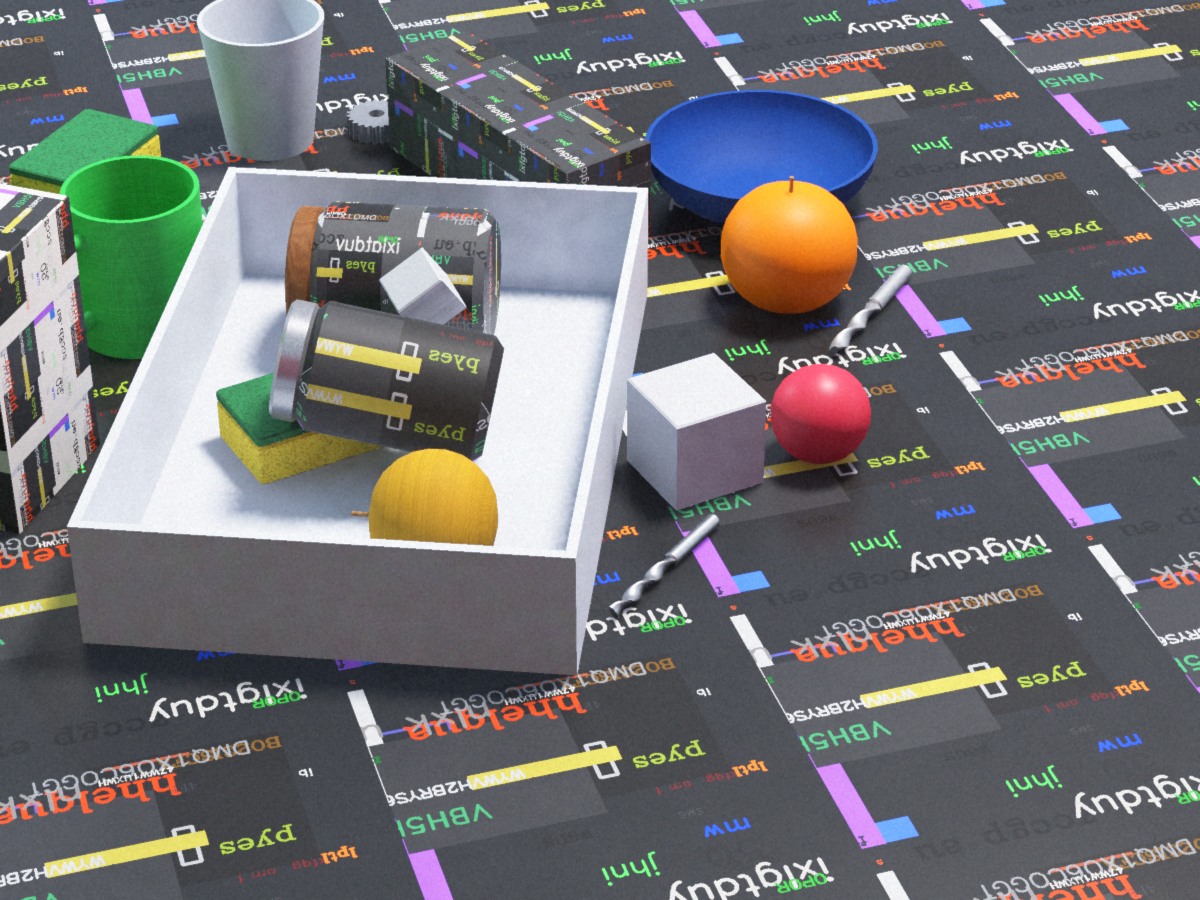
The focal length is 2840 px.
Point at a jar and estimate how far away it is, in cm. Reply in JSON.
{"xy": [385, 378], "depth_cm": 153.9}
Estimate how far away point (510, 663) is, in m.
1.46
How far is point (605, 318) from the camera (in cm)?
174.3
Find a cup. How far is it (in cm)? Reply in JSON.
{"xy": [264, 73], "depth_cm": 187.0}
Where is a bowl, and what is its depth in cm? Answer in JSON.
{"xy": [757, 148], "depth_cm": 190.6}
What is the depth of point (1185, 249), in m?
1.81
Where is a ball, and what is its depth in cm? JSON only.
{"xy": [820, 414], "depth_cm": 158.0}
